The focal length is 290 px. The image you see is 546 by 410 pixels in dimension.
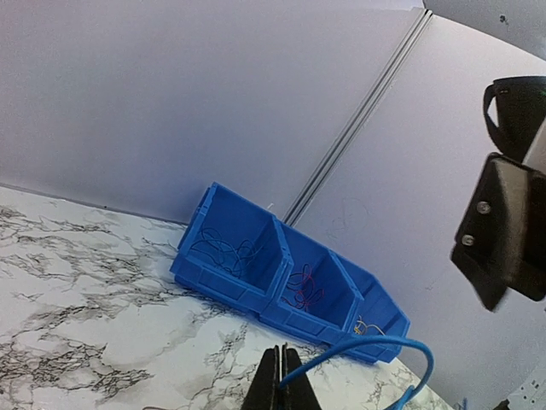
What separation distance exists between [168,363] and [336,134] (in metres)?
0.738

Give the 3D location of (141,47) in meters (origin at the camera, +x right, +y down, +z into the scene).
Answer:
(-0.214, -0.254, 0.364)

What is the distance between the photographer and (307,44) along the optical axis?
0.564 meters

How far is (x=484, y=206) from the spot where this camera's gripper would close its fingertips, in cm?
12.2

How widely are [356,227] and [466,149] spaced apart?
0.379 m

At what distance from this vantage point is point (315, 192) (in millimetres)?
878

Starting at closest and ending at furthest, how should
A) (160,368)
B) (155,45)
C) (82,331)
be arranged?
(82,331)
(160,368)
(155,45)

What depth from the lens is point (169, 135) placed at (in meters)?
0.491

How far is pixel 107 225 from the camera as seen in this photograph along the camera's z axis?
1.356 feet

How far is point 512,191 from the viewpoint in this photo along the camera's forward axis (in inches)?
4.27

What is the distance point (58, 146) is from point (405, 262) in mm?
792

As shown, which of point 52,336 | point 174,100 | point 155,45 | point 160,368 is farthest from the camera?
point 174,100

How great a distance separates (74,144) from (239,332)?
15.48 inches

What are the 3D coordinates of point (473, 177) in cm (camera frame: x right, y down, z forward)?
(50.1, -8.5, 61.9)

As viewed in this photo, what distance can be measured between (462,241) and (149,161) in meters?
0.505

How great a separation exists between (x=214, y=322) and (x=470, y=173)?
0.683m

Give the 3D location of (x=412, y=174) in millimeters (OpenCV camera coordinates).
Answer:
(363, -97, 720)

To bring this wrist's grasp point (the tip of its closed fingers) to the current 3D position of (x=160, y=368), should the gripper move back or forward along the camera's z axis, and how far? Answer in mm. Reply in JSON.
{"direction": "forward", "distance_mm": 163}

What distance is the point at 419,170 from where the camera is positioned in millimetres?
710

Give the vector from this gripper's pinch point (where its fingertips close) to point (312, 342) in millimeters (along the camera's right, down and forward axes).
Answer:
(59, 176, 373)

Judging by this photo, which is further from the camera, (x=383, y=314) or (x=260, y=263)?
(x=383, y=314)

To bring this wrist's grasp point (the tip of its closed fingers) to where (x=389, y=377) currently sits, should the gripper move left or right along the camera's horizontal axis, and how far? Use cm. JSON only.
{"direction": "right", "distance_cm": 22.6}

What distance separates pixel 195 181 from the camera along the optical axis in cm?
59.2

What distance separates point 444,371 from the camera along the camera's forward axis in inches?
22.23

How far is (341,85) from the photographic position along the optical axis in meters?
0.711

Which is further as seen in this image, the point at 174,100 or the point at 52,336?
the point at 174,100

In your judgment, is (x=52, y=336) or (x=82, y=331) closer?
(x=52, y=336)
